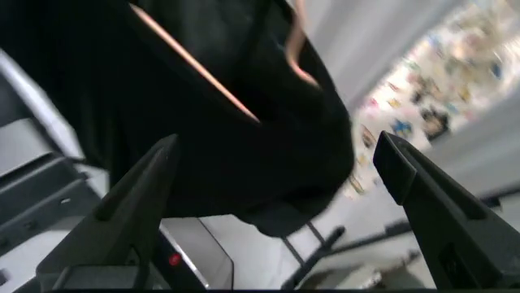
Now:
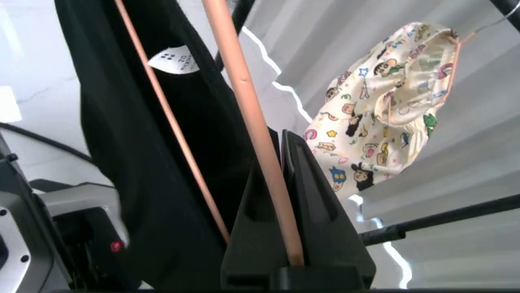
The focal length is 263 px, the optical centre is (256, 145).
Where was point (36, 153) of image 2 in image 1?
hidden
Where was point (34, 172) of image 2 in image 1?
hidden
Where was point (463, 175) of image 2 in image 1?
out of view
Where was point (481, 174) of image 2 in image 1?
out of view
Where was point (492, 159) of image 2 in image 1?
out of view
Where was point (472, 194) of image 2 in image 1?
out of view
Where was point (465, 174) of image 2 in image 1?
out of view
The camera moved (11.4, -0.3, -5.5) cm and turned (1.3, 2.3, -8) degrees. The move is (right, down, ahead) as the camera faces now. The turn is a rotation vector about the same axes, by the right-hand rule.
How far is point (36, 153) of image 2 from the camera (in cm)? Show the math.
Match in image 1: hidden, so can't triangulate
Depth by eye ~ 100.5 cm
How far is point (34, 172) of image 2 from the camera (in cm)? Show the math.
Match in image 1: hidden, so can't triangulate
Depth by eye ~ 98.2 cm
